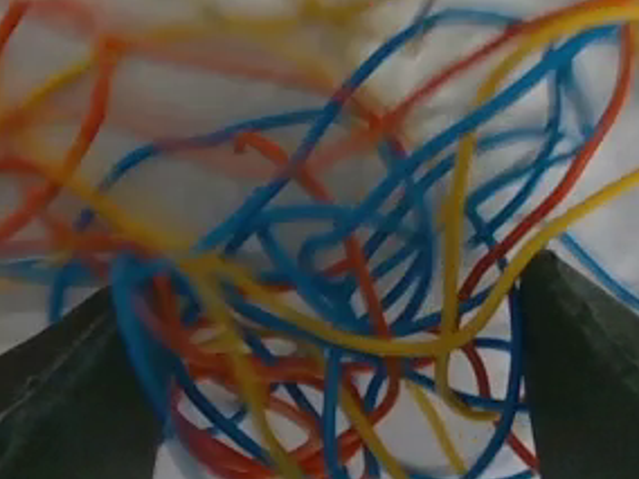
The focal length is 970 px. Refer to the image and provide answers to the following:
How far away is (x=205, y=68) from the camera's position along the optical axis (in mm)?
146

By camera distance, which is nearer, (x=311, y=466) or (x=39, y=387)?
(x=39, y=387)

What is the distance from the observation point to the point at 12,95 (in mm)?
142

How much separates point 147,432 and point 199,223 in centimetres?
3.6

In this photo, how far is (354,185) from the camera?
0.154m

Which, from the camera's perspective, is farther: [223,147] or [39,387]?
[223,147]

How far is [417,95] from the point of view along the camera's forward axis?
0.503ft

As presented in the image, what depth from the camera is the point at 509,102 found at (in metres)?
0.156

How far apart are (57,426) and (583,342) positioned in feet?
0.183

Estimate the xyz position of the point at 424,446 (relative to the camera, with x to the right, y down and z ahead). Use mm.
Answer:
(17, 34, 164)

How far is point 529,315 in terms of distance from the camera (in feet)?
0.453

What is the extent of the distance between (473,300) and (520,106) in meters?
0.033

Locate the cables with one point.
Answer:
[388, 286]

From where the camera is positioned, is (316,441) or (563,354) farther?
(316,441)

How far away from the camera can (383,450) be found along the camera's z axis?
0.160 m

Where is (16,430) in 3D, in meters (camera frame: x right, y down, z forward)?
(-0.026, 0.016, 0.084)

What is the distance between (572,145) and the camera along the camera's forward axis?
161mm
